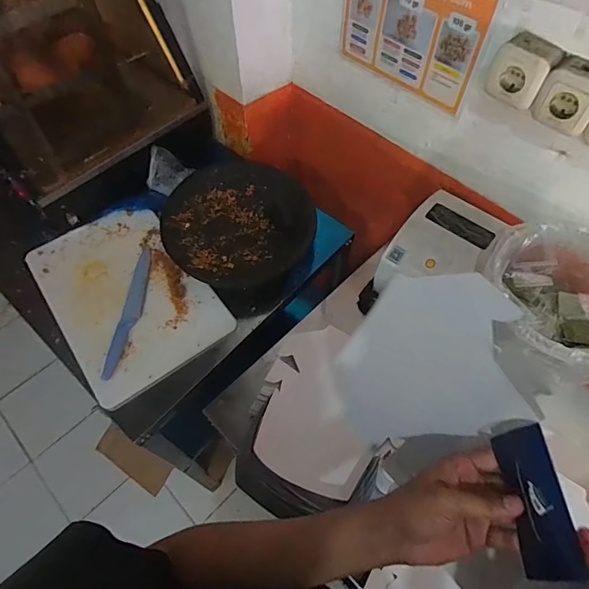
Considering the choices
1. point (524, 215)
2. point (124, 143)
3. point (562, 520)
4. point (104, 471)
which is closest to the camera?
point (562, 520)

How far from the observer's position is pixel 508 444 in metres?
0.370

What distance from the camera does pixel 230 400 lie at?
2.575 ft

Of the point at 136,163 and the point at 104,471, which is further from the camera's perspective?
the point at 104,471

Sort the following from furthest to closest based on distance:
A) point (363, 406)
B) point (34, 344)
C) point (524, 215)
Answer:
point (34, 344)
point (524, 215)
point (363, 406)

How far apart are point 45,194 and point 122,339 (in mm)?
363

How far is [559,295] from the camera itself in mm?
764

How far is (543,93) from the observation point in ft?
2.012

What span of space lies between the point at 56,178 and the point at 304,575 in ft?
2.928

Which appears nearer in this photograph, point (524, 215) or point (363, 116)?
point (524, 215)

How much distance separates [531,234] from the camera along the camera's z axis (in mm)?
728

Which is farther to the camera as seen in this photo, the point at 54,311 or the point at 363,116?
the point at 363,116

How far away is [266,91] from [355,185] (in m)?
0.337

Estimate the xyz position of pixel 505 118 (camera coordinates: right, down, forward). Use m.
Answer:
(0.361, -0.300, 0.716)

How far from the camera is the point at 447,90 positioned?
0.769m

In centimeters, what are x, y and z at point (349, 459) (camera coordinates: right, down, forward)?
(9.3, 28.2, 71.7)

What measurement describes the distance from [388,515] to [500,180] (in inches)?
26.41

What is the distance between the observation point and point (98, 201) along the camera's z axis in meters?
0.990

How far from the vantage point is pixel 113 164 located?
0.981 meters

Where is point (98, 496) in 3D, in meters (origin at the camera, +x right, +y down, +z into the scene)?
(-0.665, 0.687, 1.426)

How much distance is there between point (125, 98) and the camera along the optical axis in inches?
37.59

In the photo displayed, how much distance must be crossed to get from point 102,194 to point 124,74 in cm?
26.8

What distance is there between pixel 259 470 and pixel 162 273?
474 millimetres
